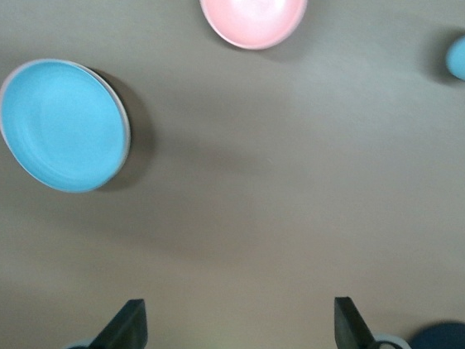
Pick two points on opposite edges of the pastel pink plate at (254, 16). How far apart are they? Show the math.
True size ≈ 12.7 cm
Edges: (206, 17), (301, 17)
Apparent size = 301 − 206 = 95 px
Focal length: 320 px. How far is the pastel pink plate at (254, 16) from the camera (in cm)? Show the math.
Distance from the camera = focal length × true size / apparent size = 320 × 12.7 / 95 = 42.8 cm
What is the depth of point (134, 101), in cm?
51.5
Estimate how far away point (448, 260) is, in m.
0.550
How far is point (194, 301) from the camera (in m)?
0.623
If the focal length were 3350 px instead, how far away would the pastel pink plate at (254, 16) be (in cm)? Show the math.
Distance from the camera = focal length × true size / apparent size = 3350 × 12.7 / 95 = 447.8 cm
